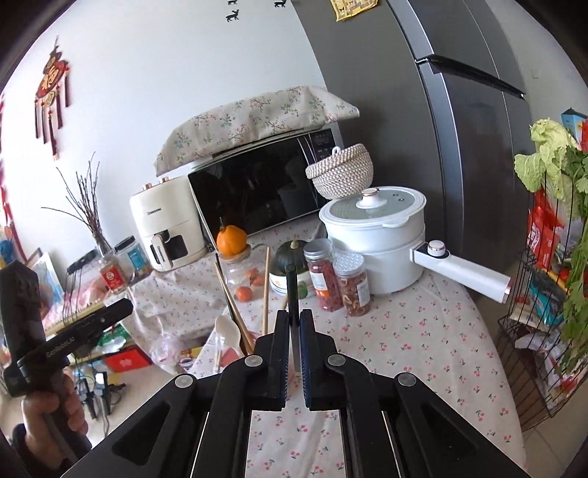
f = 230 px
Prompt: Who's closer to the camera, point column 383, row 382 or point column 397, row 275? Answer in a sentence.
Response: Out of point column 383, row 382 and point column 397, row 275, closest to the camera is point column 383, row 382.

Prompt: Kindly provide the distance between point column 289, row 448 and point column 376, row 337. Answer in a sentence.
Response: Taking depth into account, point column 289, row 448 and point column 376, row 337 are 24.4 cm apart.

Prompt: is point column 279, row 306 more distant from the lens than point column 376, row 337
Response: Yes.

